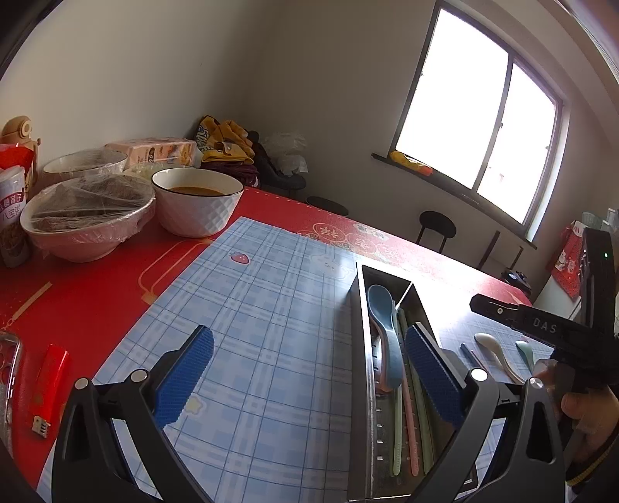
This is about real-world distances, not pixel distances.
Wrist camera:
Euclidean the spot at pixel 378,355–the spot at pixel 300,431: 12 cm
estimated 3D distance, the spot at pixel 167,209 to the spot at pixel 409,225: 130 cm
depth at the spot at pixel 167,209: 27 cm
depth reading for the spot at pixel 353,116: 108 cm
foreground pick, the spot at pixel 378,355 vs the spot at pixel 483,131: The spot at pixel 378,355
